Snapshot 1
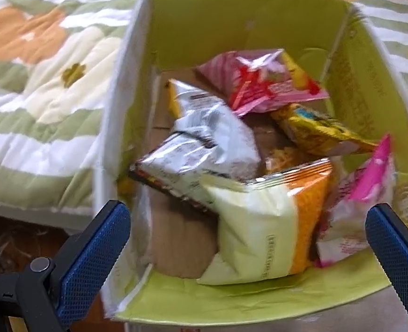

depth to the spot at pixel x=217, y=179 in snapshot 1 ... 245 millimetres.
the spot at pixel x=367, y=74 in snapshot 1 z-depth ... 305 millimetres.
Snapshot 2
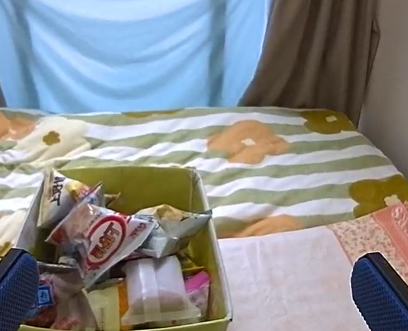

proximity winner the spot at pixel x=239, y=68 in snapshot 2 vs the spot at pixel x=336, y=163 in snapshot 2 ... The spot at pixel x=336, y=163 in snapshot 2.
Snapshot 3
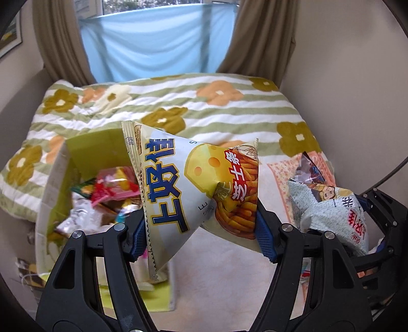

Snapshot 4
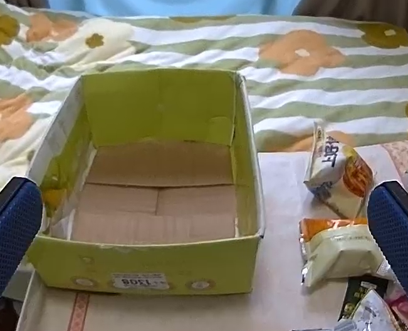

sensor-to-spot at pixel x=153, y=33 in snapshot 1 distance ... 337 millimetres.
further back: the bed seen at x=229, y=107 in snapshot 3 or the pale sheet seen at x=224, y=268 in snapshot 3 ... The bed.
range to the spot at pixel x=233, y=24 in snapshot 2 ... 1781 millimetres.
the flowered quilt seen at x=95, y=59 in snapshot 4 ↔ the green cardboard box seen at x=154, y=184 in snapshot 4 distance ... 929 millimetres.
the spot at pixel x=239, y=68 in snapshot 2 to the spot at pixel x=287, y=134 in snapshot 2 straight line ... 475 millimetres.
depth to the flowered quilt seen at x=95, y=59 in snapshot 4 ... 1424 millimetres.
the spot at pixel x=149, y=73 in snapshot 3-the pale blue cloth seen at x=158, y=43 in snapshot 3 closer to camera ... The pale blue cloth seen at x=158, y=43 in snapshot 3.
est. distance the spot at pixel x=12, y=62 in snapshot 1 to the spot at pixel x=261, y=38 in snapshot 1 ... 688 millimetres.
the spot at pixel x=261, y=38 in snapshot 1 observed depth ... 369 millimetres.
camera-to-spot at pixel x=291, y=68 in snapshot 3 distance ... 1108 millimetres.
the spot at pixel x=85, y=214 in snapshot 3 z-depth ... 251 millimetres.
